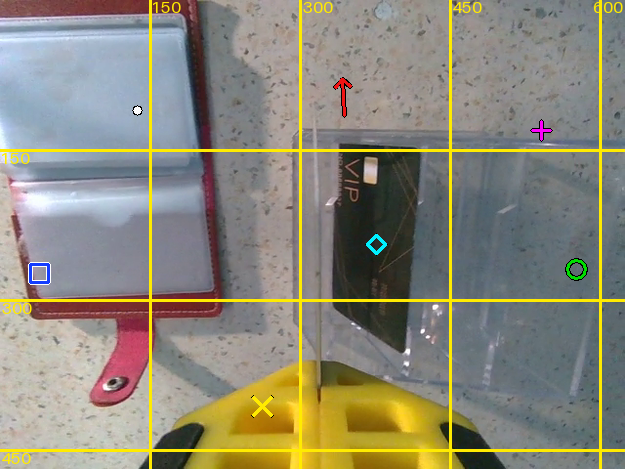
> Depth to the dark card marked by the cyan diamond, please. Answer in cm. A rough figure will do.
16 cm.
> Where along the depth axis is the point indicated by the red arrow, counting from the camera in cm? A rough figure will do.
18 cm.
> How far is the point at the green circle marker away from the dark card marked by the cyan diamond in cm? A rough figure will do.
12 cm.
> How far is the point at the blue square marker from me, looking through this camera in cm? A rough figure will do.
20 cm.
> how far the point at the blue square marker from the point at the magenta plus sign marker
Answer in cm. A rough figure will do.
27 cm.
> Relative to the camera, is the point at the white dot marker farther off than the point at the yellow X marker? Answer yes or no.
Yes.
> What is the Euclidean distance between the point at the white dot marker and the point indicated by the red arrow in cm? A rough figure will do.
10 cm.
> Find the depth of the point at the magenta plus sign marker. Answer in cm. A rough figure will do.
19 cm.
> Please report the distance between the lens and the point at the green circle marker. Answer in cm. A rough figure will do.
21 cm.
